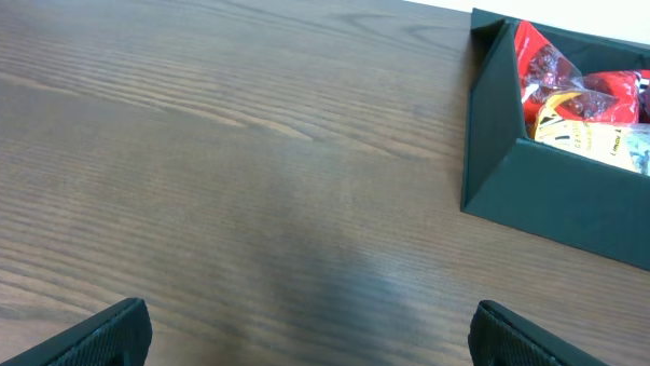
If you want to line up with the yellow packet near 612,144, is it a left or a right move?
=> Right
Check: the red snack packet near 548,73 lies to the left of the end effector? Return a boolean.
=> False
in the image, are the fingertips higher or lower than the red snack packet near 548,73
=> Lower
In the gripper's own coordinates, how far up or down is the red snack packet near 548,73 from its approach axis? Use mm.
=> Up 34 mm
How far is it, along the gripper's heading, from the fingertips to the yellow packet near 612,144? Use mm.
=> Around 166 mm
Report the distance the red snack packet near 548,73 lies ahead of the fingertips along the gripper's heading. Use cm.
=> Around 24.7 cm
